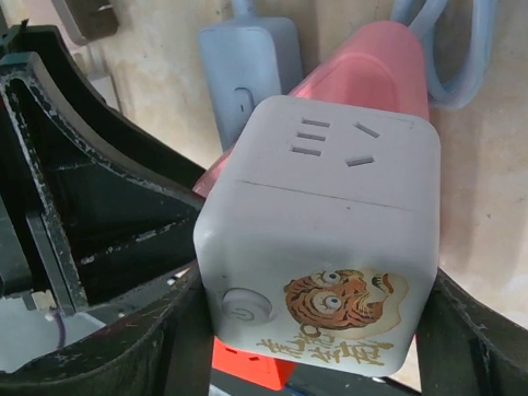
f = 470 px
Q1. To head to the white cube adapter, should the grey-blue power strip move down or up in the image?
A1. down

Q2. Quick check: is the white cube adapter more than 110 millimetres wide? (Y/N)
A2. N

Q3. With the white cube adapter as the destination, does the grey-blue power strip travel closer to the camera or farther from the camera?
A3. closer

